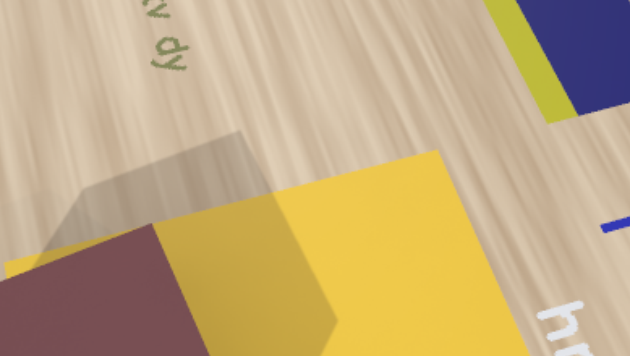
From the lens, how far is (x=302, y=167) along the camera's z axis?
0.284m

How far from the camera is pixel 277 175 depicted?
0.927ft

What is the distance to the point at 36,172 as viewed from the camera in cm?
28.0

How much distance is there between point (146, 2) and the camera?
311 millimetres

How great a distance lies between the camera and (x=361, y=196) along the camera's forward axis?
0.919 ft

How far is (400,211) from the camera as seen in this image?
0.914 ft

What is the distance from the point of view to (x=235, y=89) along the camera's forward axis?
296 millimetres
